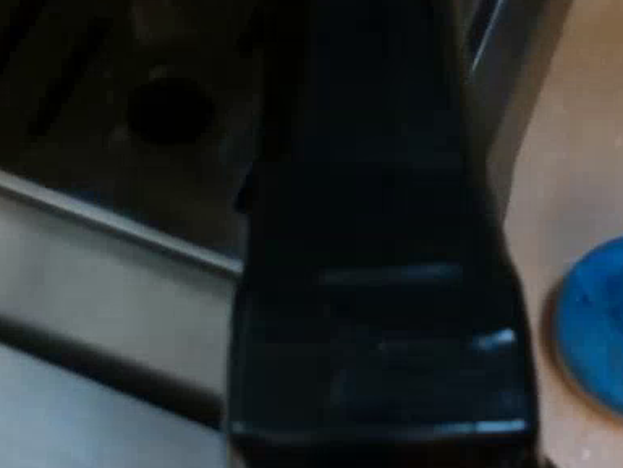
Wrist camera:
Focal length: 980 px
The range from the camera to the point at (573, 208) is 10.7 in.
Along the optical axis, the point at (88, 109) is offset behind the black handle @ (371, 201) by 5.0 in.
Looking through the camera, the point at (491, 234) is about 3.5 in away.
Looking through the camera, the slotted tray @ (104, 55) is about 8.8 in away.
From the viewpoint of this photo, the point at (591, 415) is 9.6 in away.
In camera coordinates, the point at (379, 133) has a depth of 3.7 in.
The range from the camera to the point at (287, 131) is 3.7 in.
